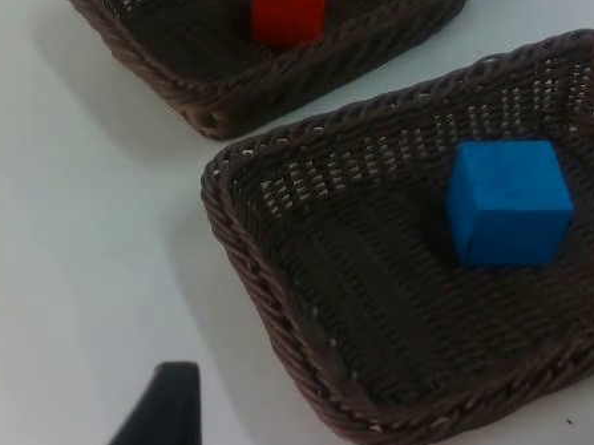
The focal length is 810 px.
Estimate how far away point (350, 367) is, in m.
0.424
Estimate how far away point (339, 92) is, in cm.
57.1
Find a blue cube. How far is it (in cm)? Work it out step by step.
Location: (508, 203)
Edges: (447, 203), (572, 203)
Span in the image = 572 - 447 = 125 px
Real span ~ 6.9 cm
Depth = focal length * real span / span in the image = 810 * 6.9 / 125 = 44.7 cm
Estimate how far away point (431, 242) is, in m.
0.472
